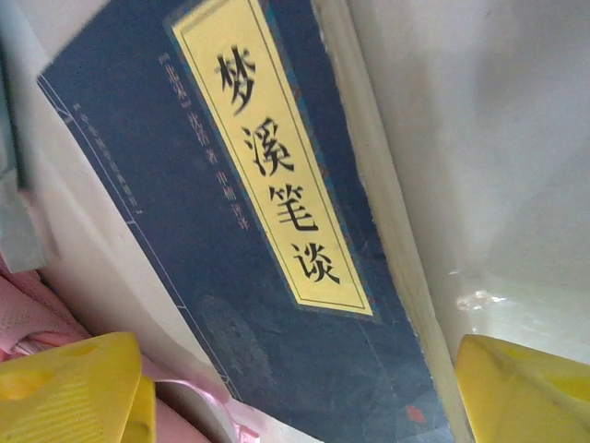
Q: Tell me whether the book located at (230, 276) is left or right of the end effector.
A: left
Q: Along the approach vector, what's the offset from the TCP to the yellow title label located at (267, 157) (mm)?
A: 28 millimeters
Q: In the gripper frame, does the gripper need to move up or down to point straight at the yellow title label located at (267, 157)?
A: up
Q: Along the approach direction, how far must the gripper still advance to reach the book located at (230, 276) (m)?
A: 0.046 meters
